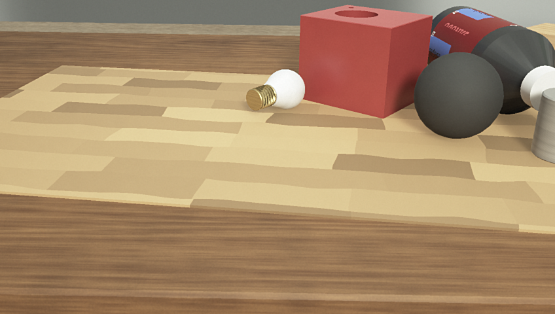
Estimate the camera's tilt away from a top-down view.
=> 67°
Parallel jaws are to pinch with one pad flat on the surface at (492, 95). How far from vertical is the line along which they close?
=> 77°
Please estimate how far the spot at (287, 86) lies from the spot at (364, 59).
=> 2.4in
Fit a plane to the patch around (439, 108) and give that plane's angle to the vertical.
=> 2°
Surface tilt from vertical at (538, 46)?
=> 55°
